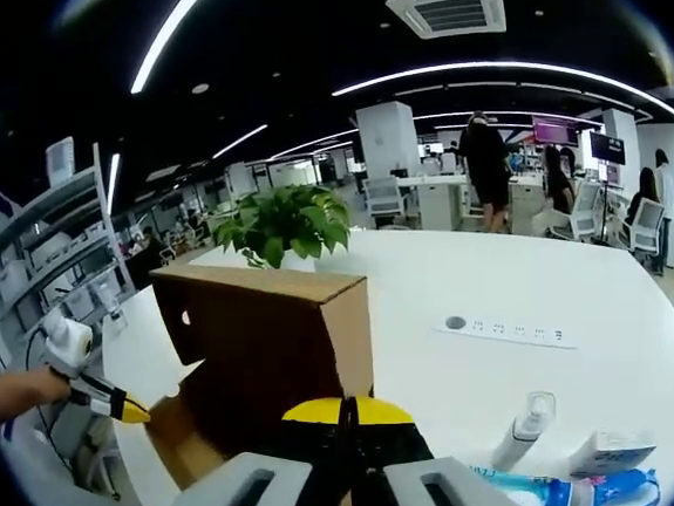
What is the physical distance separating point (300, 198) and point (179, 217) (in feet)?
20.827

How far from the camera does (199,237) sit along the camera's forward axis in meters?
5.147

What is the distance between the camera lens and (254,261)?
2.178 feet

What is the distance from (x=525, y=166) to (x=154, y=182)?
29.182ft

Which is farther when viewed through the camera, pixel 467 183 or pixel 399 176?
pixel 399 176

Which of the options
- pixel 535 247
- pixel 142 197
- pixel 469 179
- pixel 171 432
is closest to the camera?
pixel 171 432

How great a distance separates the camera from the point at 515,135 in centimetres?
462.5

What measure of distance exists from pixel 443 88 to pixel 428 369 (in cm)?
566.4

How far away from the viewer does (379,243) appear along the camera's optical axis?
0.958 metres

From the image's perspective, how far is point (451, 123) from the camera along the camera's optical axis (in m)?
5.373

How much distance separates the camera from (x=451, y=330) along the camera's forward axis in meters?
0.402

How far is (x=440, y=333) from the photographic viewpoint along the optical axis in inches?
15.93

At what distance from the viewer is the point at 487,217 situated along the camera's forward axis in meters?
2.344

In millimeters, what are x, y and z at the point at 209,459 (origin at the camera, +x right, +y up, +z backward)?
(-190, -285, -224)

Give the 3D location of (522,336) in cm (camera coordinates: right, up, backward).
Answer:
(32.6, -13.9, -32.8)

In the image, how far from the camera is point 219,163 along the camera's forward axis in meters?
5.732

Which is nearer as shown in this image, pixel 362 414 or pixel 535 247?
pixel 362 414

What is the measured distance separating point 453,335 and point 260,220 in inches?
19.32

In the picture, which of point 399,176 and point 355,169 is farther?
point 355,169

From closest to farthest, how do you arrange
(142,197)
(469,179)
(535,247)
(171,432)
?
(171,432)
(535,247)
(469,179)
(142,197)

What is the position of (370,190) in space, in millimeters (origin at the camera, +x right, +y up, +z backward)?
(458, 868, -3315)

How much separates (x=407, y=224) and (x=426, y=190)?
663 millimetres

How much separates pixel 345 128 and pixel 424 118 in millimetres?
2149
